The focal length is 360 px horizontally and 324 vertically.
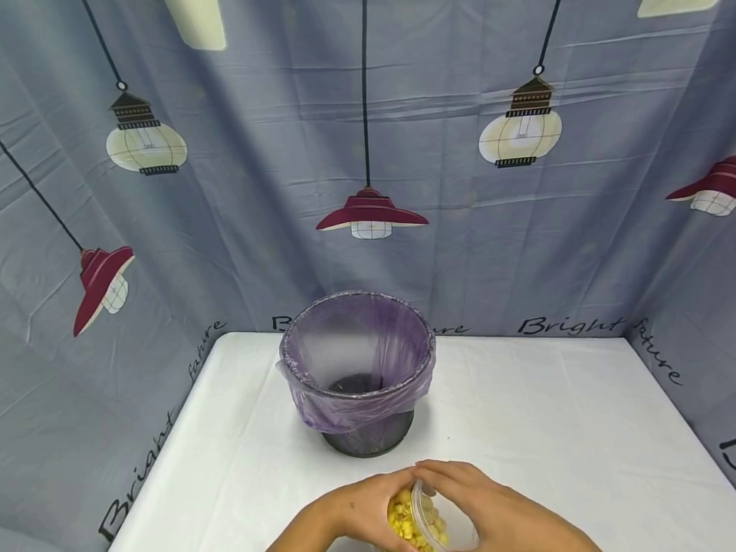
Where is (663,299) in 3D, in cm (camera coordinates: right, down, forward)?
(62.8, 5.6, 80.0)

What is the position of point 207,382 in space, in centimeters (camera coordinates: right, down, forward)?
(-36.3, 26.8, 81.0)

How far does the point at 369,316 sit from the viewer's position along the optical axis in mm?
692

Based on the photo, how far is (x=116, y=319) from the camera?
0.55 metres

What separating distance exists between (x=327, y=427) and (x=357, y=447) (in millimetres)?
124

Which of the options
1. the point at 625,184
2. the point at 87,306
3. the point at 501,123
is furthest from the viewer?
the point at 625,184

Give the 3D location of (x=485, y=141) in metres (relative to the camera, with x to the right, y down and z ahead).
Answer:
(0.181, -0.232, 0.571)

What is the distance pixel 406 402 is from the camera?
0.55 metres

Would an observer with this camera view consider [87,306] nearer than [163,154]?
Yes

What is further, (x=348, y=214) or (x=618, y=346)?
(x=618, y=346)

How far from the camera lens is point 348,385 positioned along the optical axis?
2.493 feet

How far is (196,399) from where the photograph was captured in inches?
30.46

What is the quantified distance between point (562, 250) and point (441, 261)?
0.752 ft

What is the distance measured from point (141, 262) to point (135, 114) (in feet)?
0.88

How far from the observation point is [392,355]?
2.220 feet

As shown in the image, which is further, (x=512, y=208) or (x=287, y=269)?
(x=287, y=269)

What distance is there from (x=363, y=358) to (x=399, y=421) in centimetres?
15.0

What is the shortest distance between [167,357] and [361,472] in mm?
440

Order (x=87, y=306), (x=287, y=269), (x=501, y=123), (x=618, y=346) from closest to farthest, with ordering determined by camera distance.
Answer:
1. (x=87, y=306)
2. (x=501, y=123)
3. (x=287, y=269)
4. (x=618, y=346)

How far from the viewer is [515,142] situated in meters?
0.57

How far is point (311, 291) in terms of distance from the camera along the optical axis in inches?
32.27

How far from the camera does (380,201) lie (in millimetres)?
642

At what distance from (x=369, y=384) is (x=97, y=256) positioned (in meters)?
0.54
